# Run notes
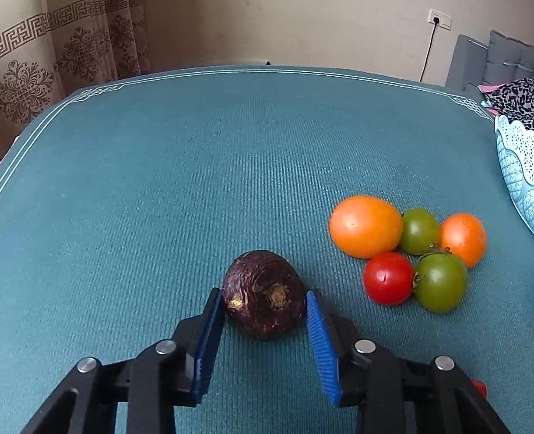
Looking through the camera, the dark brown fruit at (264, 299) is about 11 cm away.
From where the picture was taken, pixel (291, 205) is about 18 cm away.
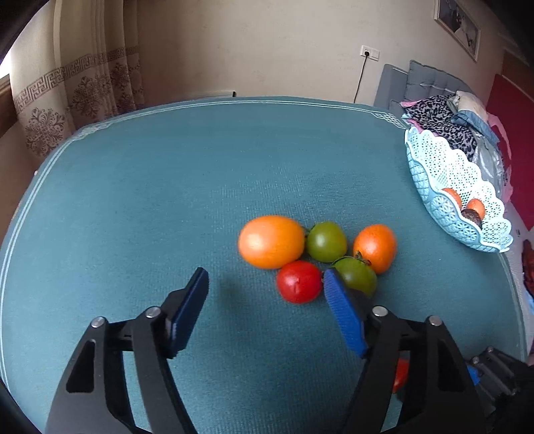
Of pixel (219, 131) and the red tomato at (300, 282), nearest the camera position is the red tomato at (300, 282).
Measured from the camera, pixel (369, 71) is 111 cm away.
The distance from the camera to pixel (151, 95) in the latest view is 98 cm.
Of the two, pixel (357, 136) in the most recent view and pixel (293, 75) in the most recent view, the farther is pixel (293, 75) in the most recent view.
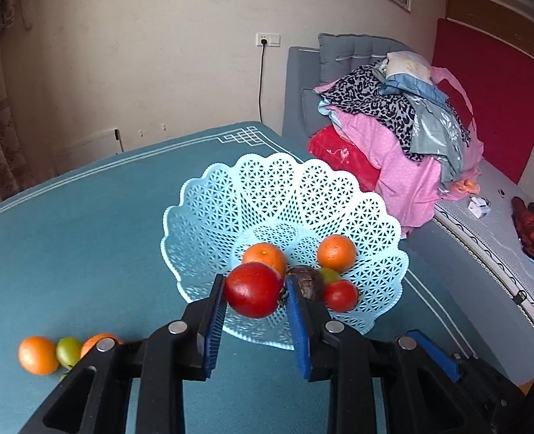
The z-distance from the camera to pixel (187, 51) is 105 cm.
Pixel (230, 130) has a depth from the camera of 46 cm.
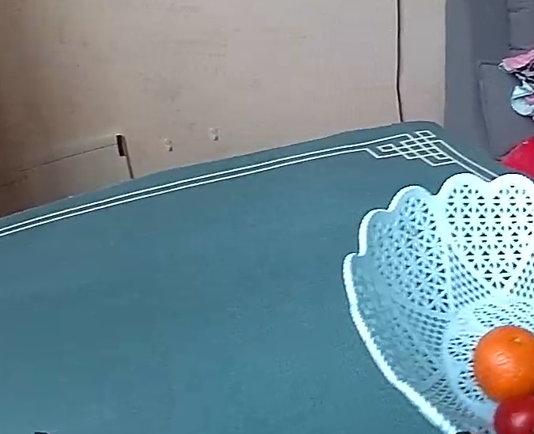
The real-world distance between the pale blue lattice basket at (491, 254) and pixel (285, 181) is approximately 20 cm.
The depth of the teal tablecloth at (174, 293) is 31 cm.
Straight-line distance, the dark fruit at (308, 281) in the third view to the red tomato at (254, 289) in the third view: 9 cm.
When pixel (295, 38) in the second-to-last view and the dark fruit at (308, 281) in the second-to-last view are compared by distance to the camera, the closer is the dark fruit at (308, 281) in the second-to-last view.
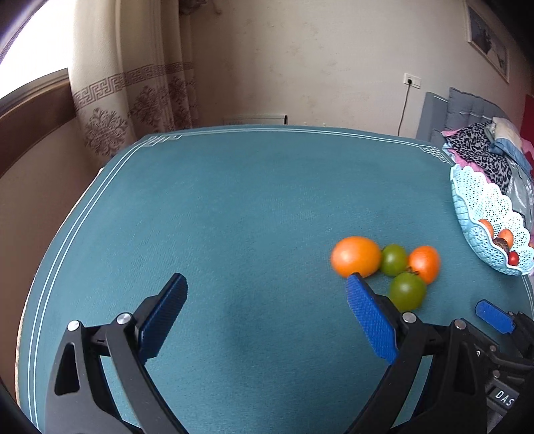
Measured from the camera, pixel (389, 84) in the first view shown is 37 cm away.
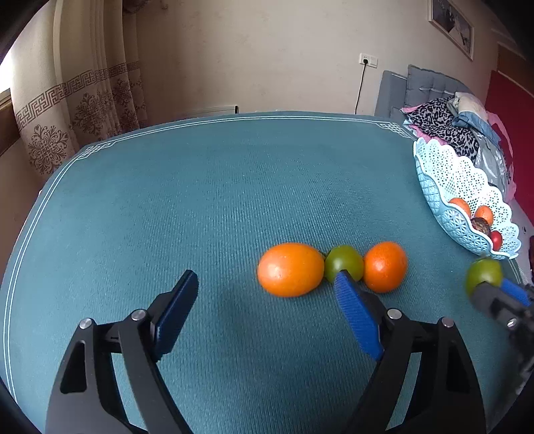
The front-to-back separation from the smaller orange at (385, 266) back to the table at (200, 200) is 7 cm.
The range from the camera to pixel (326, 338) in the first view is 8 cm.
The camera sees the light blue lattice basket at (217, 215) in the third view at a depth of 25 cm.
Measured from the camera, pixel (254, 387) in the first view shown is 10 cm away.
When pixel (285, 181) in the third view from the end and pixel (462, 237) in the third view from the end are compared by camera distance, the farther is pixel (285, 181) in the third view from the end.
